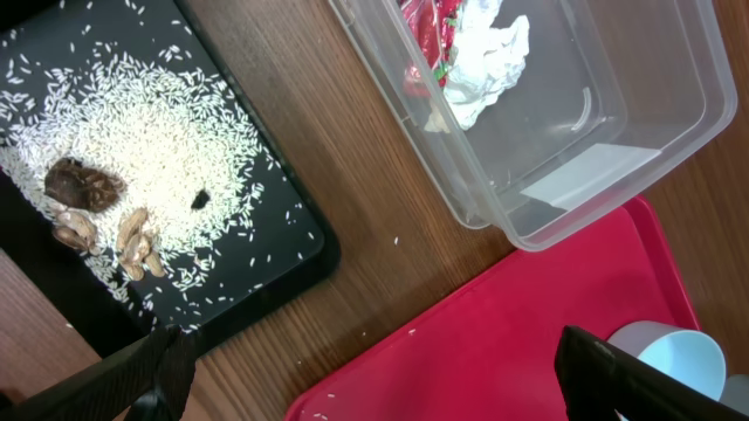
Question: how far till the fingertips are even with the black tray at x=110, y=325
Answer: 6.0 in

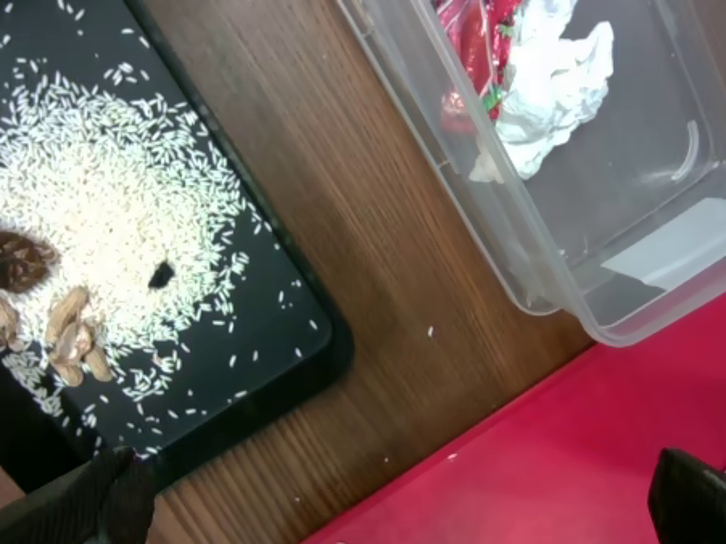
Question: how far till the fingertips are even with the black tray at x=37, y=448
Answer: 6.0 in

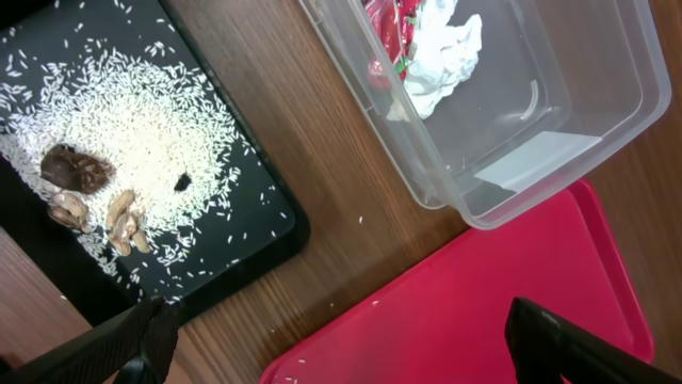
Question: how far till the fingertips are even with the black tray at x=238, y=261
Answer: 7.3 in

